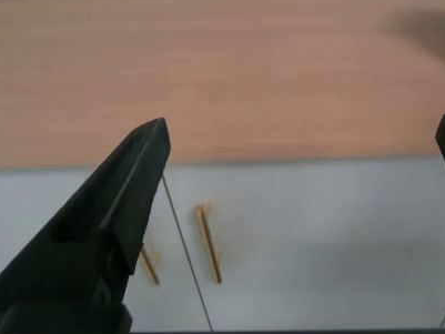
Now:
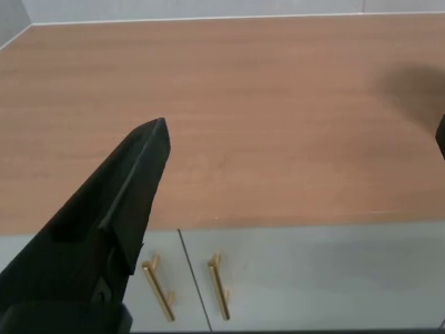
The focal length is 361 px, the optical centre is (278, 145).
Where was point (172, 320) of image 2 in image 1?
[156, 283]
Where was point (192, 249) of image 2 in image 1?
[174, 186]
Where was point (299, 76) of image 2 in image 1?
[299, 19]
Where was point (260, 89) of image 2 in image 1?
[256, 31]
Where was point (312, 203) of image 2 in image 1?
[315, 132]
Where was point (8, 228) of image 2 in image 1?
out of view
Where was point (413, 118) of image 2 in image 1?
[428, 54]
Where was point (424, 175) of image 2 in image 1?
out of view
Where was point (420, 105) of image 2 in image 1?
[435, 43]
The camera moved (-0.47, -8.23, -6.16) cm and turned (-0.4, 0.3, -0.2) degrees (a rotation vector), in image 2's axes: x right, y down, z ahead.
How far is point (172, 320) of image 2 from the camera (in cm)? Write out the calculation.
Same point in image 1: (156, 283)
Lens distortion: small
Without the rotation = (156, 283) rotated by (0.4, -0.3, 0.2) degrees = (154, 280)
Disparity in y = 280 - 320 = -40 px
Pixels from centre = 280 - 145 = 135 px
Depth = (focal length * move down - pixels from centre * move ahead) / disparity = (361 * (-8.23) - 135 * (-6.16)) / (-40) = (-2971.03 - (-831.6)) / (-40) = -2139.43 / (-40) = 53.5 cm
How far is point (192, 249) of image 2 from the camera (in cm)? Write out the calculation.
Same point in image 1: (174, 186)
Lens distortion: small
Without the rotation = (174, 186) rotated by (0.4, -0.3, 0.2) degrees = (172, 183)
Disparity in y = 183 - 249 = -66 px
Pixels from centre = 183 - 145 = 38 px
Depth = (focal length * move down - pixels from centre * move ahead) / disparity = (361 * (-8.23) - 38 * (-6.16)) / (-66) = (-2971.03 - (-234.08)) / (-66) = -2736.95 / (-66) = 41.5 cm
